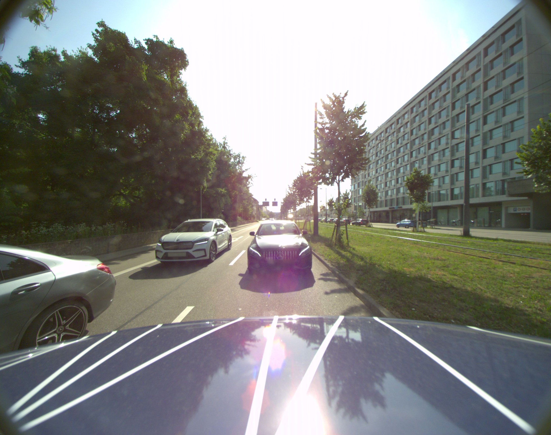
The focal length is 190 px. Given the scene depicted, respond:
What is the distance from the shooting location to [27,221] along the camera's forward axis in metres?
7.35

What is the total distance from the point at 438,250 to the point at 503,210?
3730cm

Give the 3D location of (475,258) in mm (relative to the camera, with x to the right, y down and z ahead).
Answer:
(7555, 1457, 7340)

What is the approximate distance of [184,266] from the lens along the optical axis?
6096mm

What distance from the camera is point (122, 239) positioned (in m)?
9.43

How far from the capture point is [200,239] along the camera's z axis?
6.74m

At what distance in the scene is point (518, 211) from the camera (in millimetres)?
29732

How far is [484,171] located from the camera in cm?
3239

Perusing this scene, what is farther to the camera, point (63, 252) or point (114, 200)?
point (114, 200)

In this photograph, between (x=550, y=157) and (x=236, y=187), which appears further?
(x=236, y=187)

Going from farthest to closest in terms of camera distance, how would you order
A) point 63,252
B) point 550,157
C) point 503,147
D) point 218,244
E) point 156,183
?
1. point 503,147
2. point 156,183
3. point 550,157
4. point 63,252
5. point 218,244

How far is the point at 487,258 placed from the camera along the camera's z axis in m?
7.34

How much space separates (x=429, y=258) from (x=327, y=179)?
17.2 feet

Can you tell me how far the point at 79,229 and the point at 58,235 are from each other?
1019 mm

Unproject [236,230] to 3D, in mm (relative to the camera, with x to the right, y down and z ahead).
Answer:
(-5367, 1510, 25589)

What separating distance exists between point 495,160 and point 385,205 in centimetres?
3112

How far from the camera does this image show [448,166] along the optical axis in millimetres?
39082

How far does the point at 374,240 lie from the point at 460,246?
4.12 m

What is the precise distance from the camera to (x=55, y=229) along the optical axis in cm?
777

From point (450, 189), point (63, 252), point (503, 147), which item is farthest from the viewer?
point (450, 189)

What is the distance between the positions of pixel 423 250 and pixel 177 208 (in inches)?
703

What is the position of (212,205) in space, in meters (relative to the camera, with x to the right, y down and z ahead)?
(-7.62, -1.71, 23.02)

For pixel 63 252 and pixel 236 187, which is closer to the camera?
pixel 63 252
